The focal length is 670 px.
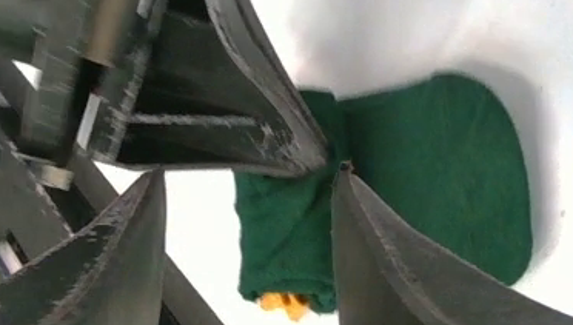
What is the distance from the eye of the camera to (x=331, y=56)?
0.282m

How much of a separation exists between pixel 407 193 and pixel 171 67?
0.319 feet

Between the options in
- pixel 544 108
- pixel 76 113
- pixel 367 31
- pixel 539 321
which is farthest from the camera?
pixel 367 31

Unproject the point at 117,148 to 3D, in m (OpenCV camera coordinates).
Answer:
(-0.053, -0.005, 0.208)

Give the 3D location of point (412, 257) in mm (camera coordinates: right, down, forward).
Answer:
(18, 14, 99)

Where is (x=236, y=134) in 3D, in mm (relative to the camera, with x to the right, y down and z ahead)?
(-17, -10, 229)

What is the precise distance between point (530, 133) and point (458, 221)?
0.039 metres

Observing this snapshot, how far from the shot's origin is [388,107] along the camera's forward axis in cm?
24.9

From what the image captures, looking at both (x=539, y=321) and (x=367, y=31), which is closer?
(x=539, y=321)

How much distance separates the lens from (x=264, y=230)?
248mm

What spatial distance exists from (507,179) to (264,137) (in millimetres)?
83

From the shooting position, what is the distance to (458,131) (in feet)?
0.764

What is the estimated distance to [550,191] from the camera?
22.9cm

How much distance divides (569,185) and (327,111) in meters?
0.091

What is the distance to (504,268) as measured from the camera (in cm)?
22.7

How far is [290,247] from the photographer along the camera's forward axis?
0.789 ft

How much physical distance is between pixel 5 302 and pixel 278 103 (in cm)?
14.5

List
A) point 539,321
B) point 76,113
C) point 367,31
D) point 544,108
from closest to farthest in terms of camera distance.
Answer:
1. point 539,321
2. point 76,113
3. point 544,108
4. point 367,31

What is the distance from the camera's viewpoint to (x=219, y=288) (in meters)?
0.313

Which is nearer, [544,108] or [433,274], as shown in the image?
[433,274]

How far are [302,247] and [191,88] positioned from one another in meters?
0.070

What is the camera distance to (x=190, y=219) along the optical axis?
0.327 meters
